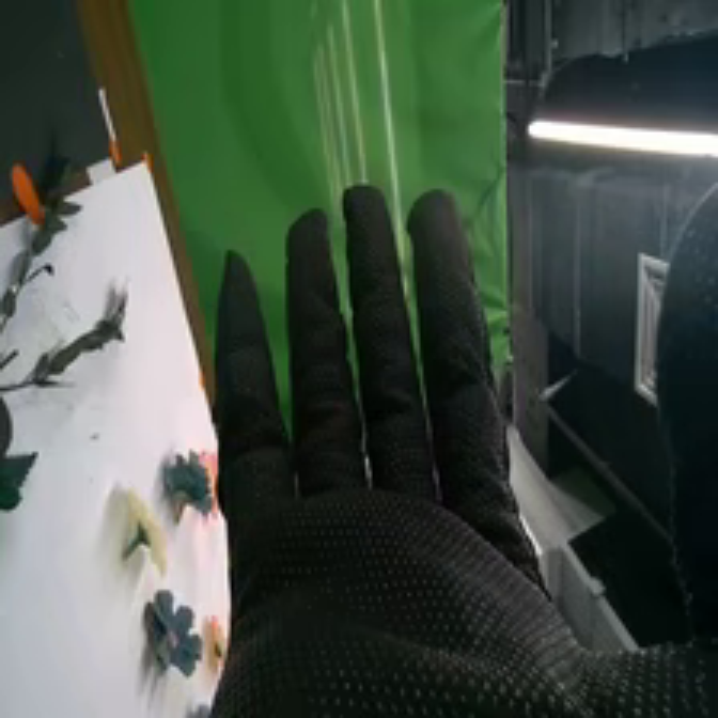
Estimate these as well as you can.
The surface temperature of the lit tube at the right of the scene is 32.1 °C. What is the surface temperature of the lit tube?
32.1 °C
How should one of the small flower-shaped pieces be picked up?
It should be grasped gently, with light pressure, so that its petals are not bent or crushed.
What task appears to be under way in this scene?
The task appears to involve handling or arranging decorative flowers and sprigs on a white surface, although no object is visibly being grasped.
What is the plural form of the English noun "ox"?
Oxen
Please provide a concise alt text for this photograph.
A black, dotted glove extends its fingers before a green backdrop, beside a white surface bearing flower-shaped pieces and dark sprigs.
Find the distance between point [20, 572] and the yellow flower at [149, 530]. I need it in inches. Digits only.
4.5
